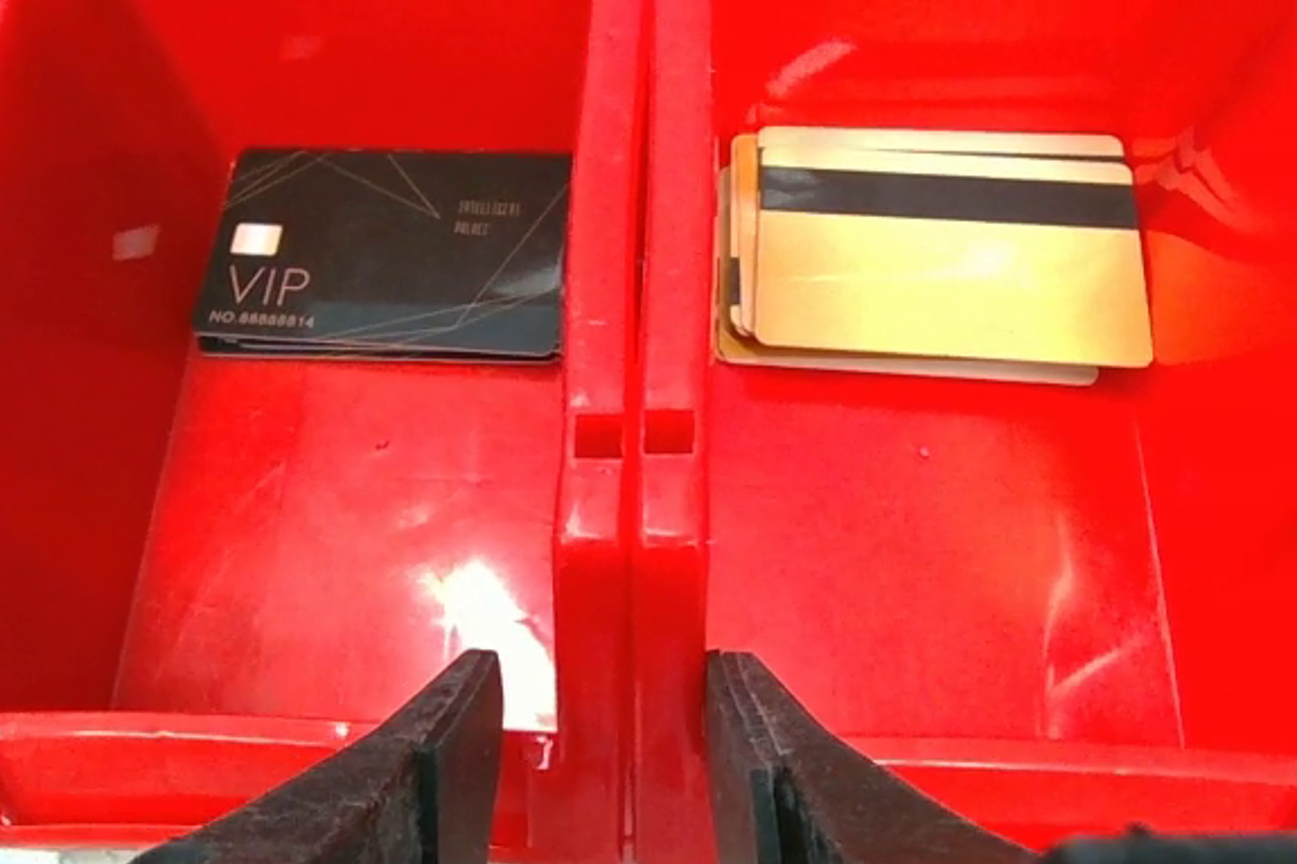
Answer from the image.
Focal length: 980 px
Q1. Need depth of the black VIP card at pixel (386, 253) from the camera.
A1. 22.9 centimetres

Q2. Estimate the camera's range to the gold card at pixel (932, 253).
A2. 21.9 centimetres

